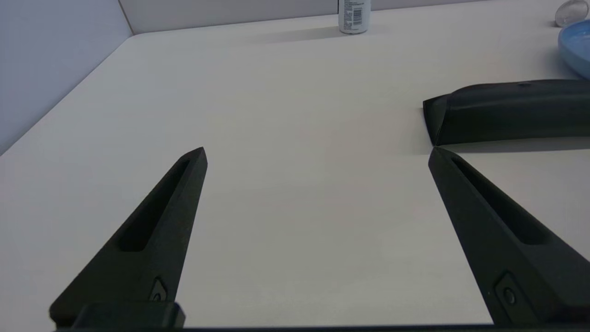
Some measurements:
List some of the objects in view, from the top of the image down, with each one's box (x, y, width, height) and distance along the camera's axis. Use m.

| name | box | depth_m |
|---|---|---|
| black plastic object | [423, 80, 167, 66] | 0.242 |
| black plastic object | [429, 148, 161, 178] | 0.069 |
| black plastic object | [50, 148, 157, 180] | 0.069 |

